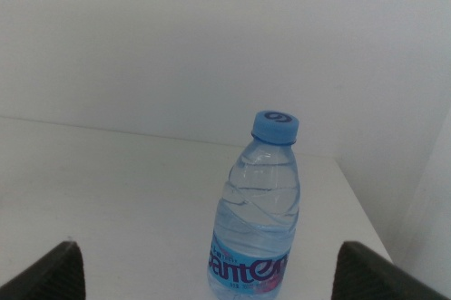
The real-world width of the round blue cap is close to 0.03 m.
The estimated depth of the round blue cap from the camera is 0.28 m.
